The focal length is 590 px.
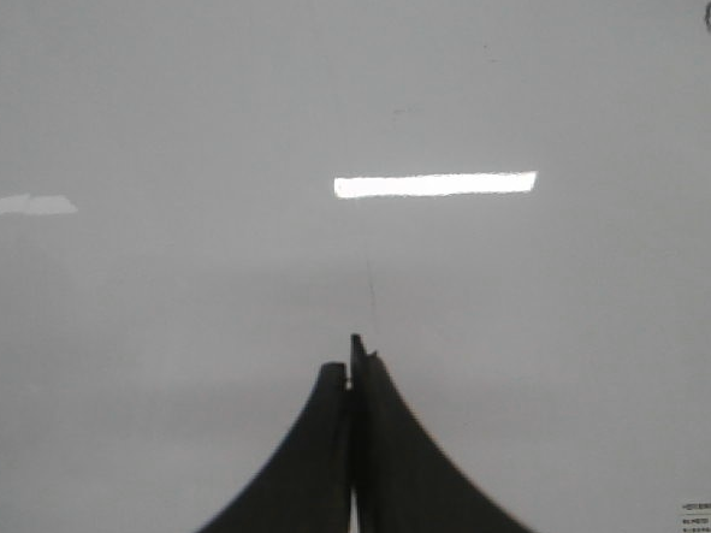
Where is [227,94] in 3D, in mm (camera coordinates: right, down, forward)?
(-68, -92, 314)

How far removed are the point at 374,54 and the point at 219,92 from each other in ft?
0.279

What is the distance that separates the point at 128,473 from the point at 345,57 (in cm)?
26.3

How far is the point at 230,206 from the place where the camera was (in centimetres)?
31.9

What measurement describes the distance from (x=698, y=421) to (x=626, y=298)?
0.273 ft

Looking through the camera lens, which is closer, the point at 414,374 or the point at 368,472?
the point at 368,472

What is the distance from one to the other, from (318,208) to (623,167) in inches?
6.34

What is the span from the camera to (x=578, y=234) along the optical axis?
1.038 ft

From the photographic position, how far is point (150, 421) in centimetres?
33.8

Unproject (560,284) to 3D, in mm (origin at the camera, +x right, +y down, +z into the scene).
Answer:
(109, 9, 320)

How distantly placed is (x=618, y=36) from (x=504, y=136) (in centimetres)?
7.6

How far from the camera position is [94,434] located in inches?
13.39

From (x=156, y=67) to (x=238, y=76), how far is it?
45 millimetres

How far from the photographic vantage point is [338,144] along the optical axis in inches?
12.34

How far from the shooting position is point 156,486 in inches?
13.62

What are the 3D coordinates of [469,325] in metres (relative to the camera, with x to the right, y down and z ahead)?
(0.062, 0.032, 0.323)

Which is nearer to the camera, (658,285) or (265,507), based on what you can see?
(265,507)

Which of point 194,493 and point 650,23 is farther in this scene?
point 194,493

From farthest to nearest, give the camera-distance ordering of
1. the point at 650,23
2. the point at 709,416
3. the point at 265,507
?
the point at 709,416 > the point at 650,23 > the point at 265,507

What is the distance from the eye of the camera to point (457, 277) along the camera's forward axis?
319 mm

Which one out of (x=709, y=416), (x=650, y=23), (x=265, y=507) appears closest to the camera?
(x=265, y=507)

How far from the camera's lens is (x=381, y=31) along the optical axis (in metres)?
0.308

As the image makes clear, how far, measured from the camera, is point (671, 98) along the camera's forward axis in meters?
0.308
